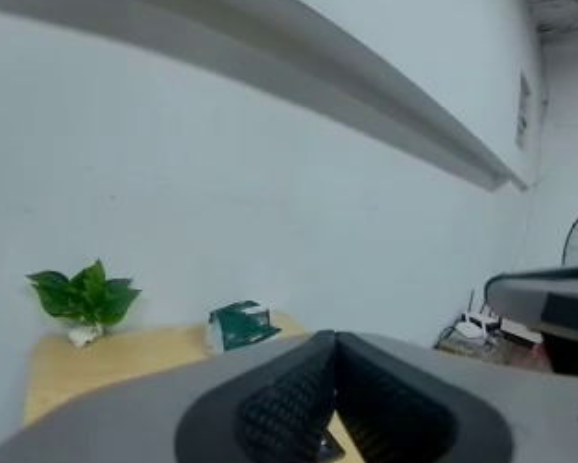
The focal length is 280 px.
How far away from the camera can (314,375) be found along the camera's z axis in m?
0.10

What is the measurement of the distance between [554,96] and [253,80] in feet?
10.68

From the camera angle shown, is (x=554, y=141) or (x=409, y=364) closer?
(x=409, y=364)

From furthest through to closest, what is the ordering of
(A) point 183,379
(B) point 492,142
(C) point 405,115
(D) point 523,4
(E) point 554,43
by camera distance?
(E) point 554,43 > (D) point 523,4 > (B) point 492,142 > (C) point 405,115 > (A) point 183,379

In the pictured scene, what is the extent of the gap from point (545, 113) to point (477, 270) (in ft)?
6.31

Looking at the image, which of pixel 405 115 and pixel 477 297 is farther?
pixel 477 297

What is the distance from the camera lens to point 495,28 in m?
1.04

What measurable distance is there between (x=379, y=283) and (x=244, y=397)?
113.3 centimetres

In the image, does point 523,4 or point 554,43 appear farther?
point 554,43

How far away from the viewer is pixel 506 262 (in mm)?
2232

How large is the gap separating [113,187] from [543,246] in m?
3.10

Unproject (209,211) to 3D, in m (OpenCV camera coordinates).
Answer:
(-0.189, -0.046, 0.663)

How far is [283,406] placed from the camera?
82mm

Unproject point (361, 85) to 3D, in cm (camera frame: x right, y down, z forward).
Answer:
(22.9, -48.2, 81.8)

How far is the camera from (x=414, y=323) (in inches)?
55.53

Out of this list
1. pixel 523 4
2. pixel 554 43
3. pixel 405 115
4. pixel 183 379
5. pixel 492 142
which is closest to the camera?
pixel 183 379

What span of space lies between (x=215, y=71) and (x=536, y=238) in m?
2.94

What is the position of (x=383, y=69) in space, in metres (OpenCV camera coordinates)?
(0.261, -0.465, 0.682)

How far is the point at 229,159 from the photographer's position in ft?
2.15

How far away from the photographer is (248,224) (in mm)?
727

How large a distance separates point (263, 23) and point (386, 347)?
2.443ft

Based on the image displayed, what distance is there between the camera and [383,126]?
922 millimetres

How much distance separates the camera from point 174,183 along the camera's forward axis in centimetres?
60.2
